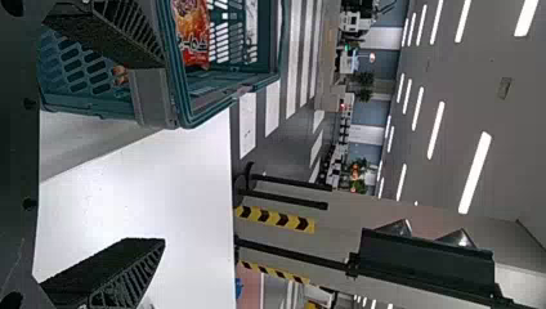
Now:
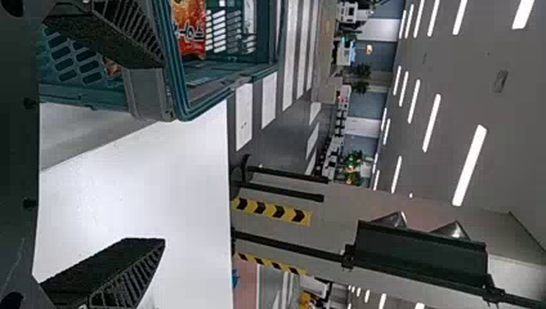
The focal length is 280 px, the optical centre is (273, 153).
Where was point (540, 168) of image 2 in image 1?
out of view
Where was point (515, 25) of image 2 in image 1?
[517, 32]
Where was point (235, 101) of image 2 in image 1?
[238, 110]
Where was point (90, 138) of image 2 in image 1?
[98, 145]
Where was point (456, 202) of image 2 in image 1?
[462, 210]
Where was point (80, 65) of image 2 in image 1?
[90, 76]
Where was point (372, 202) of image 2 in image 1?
[377, 210]
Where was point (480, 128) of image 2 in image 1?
[485, 134]
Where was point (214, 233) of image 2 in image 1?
[217, 240]
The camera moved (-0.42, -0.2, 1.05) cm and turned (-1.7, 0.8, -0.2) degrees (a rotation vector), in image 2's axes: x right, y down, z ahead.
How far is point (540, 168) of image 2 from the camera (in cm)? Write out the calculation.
Same point in image 1: out of view, so can't triangulate
Depth ≈ 247.7 cm
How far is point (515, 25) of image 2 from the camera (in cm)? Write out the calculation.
Same point in image 1: (517, 32)
Lens distortion: small
Corrected for the turn = (517, 32) rotated by (1.7, -0.8, 0.2) degrees = (514, 24)
Parallax in x = 514 - 515 = -1 px, too small to triangulate
Depth ≈ 321.6 cm
